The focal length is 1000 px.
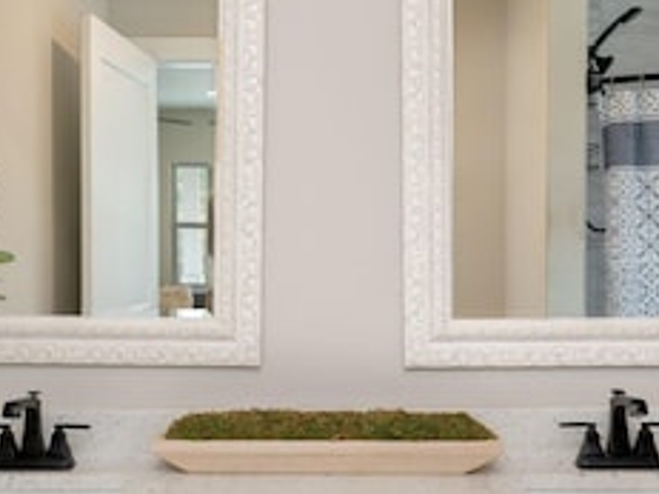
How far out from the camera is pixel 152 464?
6.58ft

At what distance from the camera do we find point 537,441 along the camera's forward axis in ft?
6.58

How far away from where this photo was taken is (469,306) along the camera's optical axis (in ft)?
6.67

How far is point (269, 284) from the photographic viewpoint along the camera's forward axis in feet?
6.70

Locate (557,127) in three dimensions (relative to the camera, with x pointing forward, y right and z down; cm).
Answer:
(203, 46, -24)

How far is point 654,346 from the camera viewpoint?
2.03 meters

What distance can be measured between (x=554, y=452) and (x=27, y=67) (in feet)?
4.36

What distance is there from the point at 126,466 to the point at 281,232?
0.57 m

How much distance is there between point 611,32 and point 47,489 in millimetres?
1418

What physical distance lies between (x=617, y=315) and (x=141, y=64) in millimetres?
1093

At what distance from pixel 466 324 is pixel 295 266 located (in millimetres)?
367

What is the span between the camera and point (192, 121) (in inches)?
79.8

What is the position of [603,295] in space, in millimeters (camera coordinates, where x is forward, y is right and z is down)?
(2038, 555, 99)

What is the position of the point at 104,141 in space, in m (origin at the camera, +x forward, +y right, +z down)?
(2.02, -0.46, -0.21)

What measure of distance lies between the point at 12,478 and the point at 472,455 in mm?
878

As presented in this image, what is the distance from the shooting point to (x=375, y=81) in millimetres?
2039

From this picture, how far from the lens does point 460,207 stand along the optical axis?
6.65ft

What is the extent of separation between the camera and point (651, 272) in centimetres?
203
